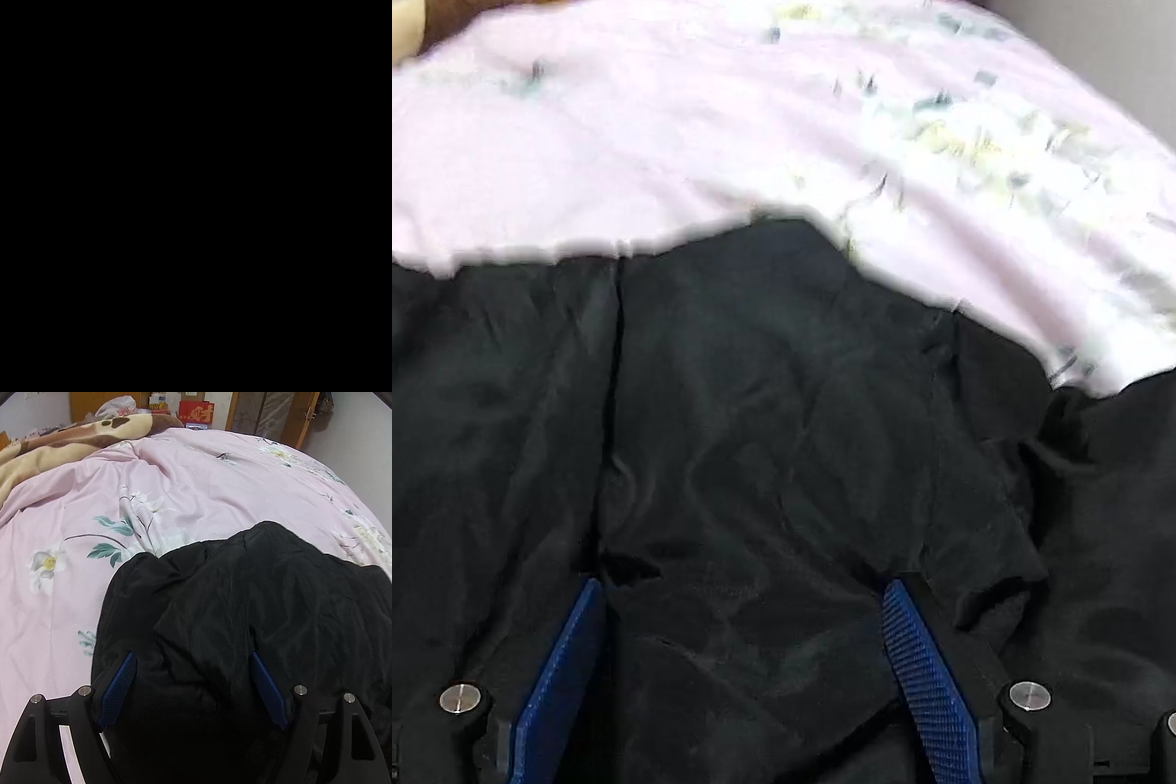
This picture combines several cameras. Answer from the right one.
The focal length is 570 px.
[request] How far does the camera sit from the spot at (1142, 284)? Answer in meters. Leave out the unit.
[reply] 0.244
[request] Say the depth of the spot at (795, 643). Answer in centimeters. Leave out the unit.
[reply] 10.6
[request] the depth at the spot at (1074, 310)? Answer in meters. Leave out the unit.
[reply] 0.238
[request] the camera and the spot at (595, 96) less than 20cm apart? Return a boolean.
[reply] false
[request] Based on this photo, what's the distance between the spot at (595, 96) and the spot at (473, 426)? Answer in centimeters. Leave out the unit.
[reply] 39.7
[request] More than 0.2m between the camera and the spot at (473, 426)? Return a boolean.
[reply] false
